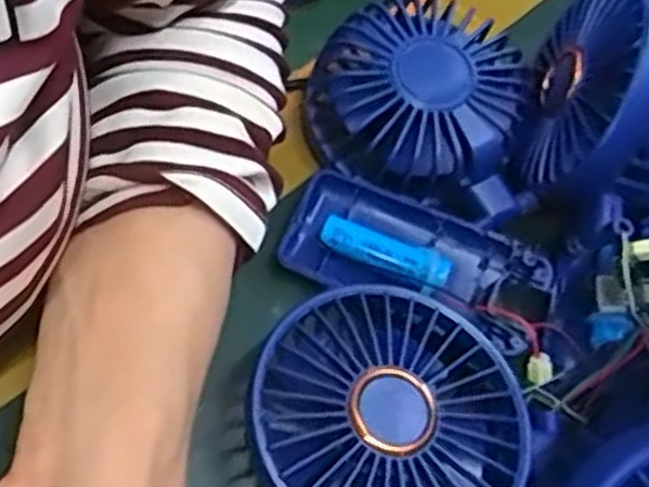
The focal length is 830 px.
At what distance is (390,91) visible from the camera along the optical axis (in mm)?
330

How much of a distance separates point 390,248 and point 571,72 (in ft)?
0.32

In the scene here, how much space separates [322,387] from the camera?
10.74 inches

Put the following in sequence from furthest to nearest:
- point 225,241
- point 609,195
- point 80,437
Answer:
point 609,195 → point 225,241 → point 80,437

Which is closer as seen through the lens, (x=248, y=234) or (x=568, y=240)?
(x=248, y=234)

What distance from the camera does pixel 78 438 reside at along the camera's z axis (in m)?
0.20

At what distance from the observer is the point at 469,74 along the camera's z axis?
33.9 cm

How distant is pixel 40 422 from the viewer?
214 mm

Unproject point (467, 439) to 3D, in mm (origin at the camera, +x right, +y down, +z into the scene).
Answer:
(42, 60, 279)

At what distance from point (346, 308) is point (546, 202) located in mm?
100

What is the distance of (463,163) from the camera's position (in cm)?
33.1

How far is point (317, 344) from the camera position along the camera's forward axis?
0.919ft

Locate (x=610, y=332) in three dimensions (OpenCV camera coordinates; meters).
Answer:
(0.101, 0.031, 0.336)

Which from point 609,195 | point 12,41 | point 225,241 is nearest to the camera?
point 12,41

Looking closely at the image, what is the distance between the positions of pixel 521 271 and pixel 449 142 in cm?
5.4

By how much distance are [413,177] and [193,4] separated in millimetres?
111

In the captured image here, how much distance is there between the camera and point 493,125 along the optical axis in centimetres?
33.2

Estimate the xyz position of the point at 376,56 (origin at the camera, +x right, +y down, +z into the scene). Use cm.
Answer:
(1.9, -7.4, 33.2)

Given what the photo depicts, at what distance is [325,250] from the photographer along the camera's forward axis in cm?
33.1

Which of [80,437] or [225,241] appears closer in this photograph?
[80,437]

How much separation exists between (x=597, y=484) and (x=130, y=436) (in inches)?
4.92
